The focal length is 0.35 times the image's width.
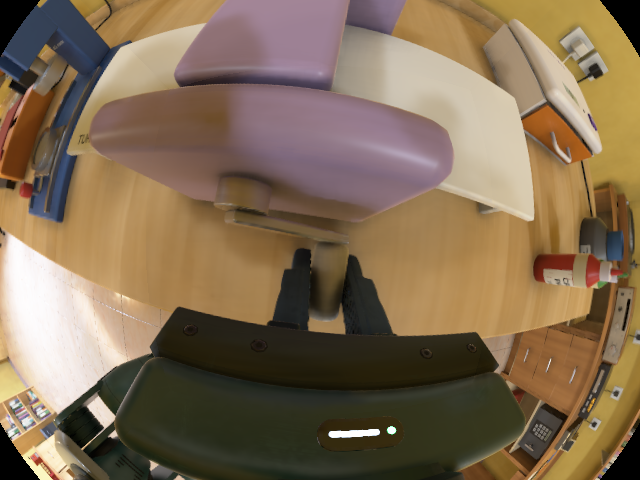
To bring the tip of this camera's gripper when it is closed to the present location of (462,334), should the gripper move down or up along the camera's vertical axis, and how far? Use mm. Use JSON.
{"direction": "down", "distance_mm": 19}

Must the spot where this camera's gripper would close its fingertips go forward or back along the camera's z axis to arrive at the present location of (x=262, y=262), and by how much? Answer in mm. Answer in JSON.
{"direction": "forward", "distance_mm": 20}

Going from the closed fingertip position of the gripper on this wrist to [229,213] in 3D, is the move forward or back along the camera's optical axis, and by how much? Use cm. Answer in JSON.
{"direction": "back", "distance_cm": 6.5}

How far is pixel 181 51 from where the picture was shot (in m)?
0.113

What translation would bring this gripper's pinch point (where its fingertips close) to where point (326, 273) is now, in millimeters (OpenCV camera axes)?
(0, 1, -33)

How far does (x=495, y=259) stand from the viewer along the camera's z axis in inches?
7.48

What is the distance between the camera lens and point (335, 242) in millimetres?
122

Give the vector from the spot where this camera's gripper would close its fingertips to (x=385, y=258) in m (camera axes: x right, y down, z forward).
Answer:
(0.052, -0.001, 0.028)

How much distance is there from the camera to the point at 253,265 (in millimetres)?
171

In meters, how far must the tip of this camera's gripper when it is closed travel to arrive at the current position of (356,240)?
0.041

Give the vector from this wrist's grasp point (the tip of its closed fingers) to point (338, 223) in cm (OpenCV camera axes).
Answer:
(1.2, -3.0, 2.6)

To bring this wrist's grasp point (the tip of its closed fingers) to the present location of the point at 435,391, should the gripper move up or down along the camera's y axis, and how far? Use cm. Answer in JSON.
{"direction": "down", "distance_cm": 2.4}

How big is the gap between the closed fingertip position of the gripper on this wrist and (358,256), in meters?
0.039

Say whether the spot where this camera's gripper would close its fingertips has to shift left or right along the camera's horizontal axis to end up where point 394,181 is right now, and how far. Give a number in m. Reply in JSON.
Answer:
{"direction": "right", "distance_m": 0.020}

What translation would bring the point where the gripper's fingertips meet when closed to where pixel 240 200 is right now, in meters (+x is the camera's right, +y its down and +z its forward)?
(-0.033, -0.031, -0.072)

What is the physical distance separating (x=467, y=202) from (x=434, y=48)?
229 millimetres

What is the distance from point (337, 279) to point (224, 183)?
2.97 inches

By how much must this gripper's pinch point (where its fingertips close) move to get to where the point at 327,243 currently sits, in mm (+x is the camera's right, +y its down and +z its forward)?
(1, -15, -31)

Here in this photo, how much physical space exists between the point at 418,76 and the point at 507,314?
271 mm

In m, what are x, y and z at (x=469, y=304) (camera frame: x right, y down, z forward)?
(0.153, 0.066, 0.185)
